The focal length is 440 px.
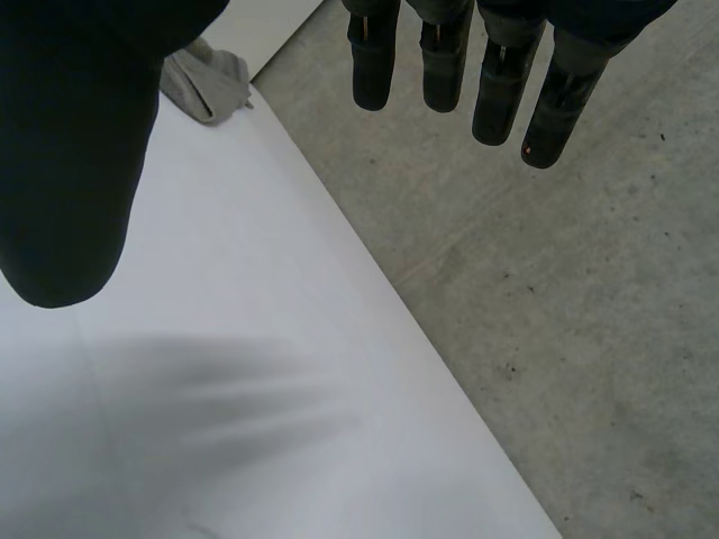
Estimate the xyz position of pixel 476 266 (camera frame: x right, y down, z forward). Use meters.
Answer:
(0.185, 0.001, 0.677)

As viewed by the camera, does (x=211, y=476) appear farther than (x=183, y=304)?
No

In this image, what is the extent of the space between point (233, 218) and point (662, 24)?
0.645m

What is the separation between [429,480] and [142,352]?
0.267m

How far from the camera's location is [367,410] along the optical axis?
14.65 inches

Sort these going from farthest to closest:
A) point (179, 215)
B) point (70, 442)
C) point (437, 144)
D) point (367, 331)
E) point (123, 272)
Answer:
1. point (437, 144)
2. point (367, 331)
3. point (179, 215)
4. point (123, 272)
5. point (70, 442)

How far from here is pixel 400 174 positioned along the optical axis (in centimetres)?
76.4

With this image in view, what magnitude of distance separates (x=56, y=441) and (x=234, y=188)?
33.7cm

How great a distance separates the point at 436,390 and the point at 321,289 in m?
0.203

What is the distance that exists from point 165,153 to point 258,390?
24.3 centimetres

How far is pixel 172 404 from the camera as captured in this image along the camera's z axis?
22.0cm

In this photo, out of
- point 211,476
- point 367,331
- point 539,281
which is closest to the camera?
point 211,476

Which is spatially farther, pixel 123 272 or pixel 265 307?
pixel 265 307

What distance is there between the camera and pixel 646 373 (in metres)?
0.553

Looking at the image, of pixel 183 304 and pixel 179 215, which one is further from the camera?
pixel 179 215

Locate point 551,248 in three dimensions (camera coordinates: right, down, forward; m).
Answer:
(0.279, -0.025, 0.631)

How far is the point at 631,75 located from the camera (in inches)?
24.27

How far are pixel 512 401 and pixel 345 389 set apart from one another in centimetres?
35.6

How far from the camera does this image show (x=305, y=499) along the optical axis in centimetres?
24.8

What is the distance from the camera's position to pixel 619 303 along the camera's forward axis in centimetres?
57.9

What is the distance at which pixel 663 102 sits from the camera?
59.3cm

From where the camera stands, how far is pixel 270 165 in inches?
24.84

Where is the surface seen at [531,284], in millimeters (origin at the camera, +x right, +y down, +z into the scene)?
(254, 27, 636)
